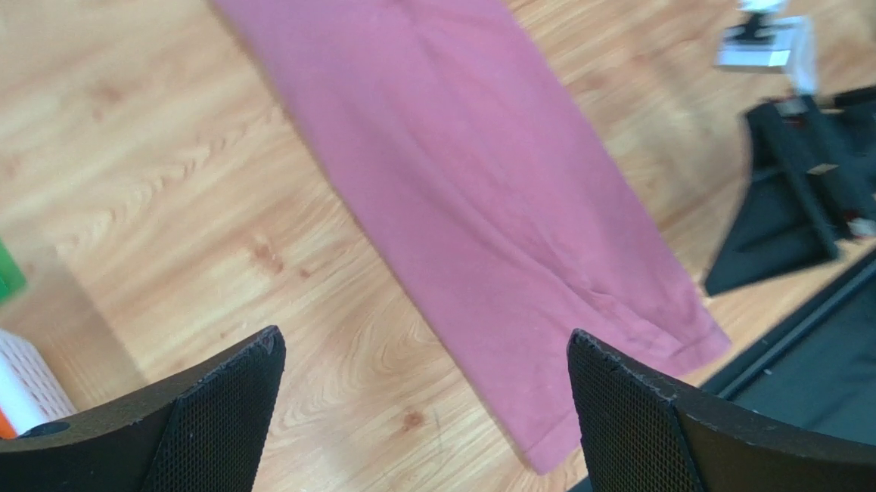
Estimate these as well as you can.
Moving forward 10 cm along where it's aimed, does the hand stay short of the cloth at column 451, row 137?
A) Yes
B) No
A
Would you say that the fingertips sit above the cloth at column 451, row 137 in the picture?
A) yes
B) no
B
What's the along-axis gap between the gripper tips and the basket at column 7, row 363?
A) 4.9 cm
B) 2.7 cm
A
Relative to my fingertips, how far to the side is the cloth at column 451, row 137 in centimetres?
right: 1.9 cm
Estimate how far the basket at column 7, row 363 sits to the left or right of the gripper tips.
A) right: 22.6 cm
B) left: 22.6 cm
B
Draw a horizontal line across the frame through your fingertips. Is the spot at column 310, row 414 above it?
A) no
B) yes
A
